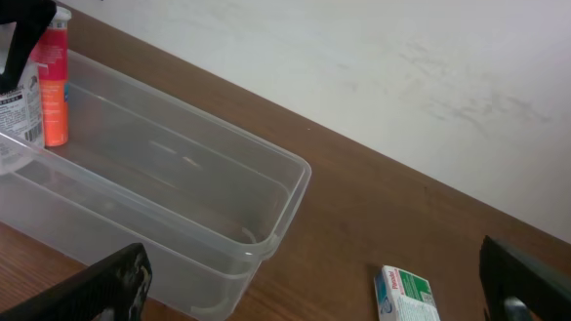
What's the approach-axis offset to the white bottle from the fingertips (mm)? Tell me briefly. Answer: 192 millimeters or so.
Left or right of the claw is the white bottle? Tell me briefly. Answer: Pretty sure it's left.
